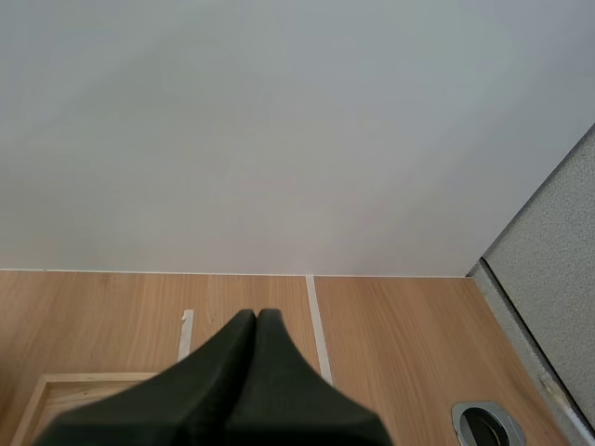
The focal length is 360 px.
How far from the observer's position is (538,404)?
435 mm

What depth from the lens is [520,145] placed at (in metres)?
0.389

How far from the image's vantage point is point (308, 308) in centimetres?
48.5

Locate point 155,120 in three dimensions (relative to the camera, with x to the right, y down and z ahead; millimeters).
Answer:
(-131, -97, 327)

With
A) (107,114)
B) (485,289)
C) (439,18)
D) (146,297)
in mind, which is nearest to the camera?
(439,18)

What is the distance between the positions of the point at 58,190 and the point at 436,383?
0.481m

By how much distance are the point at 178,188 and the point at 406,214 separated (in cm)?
27.5

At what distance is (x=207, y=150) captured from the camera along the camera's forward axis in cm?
35.6

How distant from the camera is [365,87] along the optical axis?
12.75 inches

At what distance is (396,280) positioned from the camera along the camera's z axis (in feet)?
1.798

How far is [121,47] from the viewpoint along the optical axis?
280 millimetres

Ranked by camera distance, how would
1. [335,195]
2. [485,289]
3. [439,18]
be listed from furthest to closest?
1. [485,289]
2. [335,195]
3. [439,18]

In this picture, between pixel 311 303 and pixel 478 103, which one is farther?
pixel 311 303

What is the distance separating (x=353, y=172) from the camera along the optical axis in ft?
1.298

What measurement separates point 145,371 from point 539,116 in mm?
495

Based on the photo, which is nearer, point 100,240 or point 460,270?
point 100,240

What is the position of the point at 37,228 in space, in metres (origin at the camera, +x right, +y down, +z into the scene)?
(-0.301, 0.002, 0.410)

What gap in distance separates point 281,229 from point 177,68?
0.722 feet

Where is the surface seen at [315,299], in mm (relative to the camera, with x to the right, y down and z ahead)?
(22, 101, 499)

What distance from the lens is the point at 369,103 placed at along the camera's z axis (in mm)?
336

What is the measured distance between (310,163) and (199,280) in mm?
231

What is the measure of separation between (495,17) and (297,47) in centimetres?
16.2
